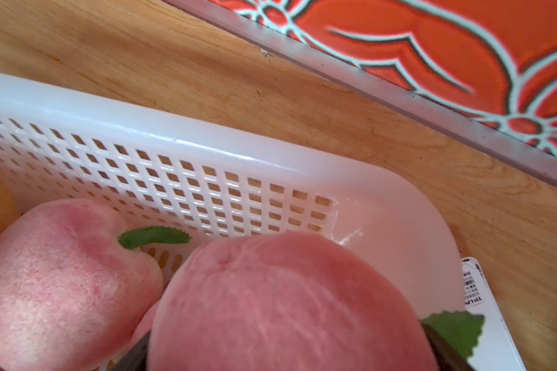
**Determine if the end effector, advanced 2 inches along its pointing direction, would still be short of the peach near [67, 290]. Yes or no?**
No

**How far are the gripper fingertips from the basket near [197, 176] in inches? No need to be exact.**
Roughly 3 inches

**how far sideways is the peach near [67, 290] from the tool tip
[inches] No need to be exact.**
4 inches left

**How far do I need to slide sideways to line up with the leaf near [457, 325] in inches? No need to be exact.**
2 inches right

